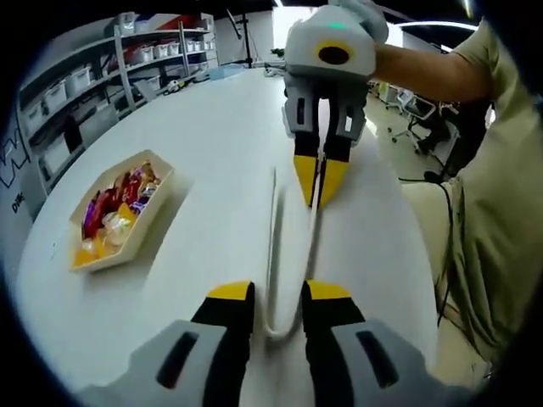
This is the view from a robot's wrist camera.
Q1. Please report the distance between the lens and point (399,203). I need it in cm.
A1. Roughly 16.8 cm.

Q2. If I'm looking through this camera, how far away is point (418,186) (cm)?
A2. It's about 25.5 cm away.

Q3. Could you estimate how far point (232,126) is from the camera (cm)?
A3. Approximately 31.5 cm.

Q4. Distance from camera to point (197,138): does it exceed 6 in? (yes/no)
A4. Yes

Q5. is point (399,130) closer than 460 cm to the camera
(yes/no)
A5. Yes

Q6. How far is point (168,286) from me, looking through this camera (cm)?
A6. I'd say 12.0 cm.

